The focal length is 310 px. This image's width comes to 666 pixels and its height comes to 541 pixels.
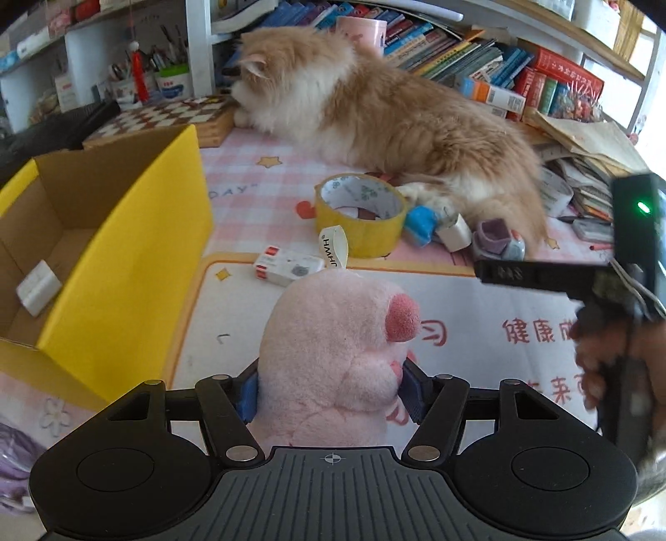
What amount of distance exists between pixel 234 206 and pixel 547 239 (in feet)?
1.29

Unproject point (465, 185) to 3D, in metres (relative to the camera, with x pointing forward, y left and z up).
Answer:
(0.316, -0.148, 0.114)

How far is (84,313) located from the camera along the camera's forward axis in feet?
0.38

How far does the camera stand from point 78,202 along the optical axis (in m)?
0.25

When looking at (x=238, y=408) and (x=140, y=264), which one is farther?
(x=140, y=264)

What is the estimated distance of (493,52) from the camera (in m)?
0.42

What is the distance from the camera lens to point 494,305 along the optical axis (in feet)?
0.86

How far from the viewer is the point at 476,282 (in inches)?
10.98

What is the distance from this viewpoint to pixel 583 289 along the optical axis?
143 millimetres

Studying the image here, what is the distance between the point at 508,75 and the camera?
45.4 cm

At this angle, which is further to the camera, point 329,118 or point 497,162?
point 329,118

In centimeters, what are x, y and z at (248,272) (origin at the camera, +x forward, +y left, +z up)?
(26.6, 7.6, 1.2)

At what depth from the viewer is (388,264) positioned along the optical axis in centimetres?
28.5

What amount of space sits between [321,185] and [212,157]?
0.21 m

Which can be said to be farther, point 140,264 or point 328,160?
point 328,160

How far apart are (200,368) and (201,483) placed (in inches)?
6.92

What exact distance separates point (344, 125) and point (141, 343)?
14.29 inches

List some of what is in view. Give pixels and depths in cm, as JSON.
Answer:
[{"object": "pink plush", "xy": [337, 354], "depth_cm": 10.7}, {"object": "yellow box", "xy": [137, 233], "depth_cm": 16.1}]
